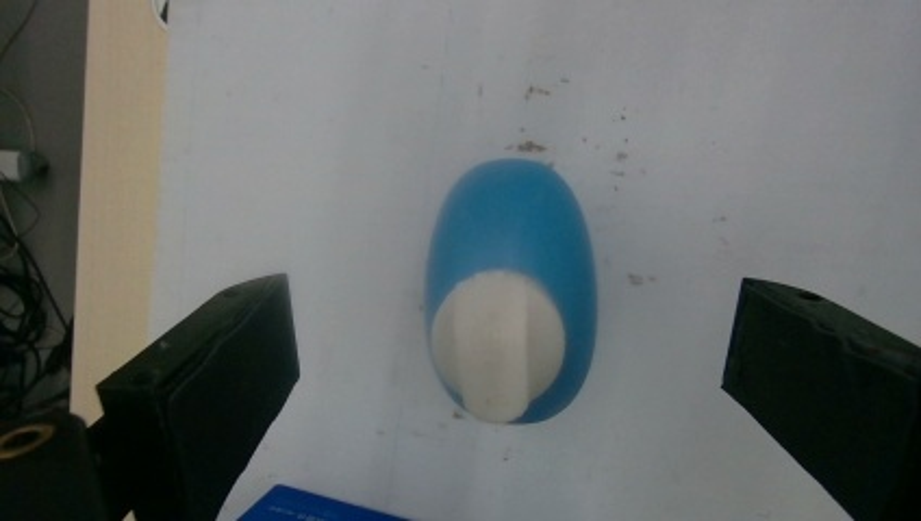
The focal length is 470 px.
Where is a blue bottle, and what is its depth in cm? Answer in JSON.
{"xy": [509, 276], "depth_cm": 11.7}
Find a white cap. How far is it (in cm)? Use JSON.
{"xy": [496, 328], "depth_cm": 10.7}
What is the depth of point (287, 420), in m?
0.340
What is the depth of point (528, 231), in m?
0.134
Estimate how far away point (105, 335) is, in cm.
37.8
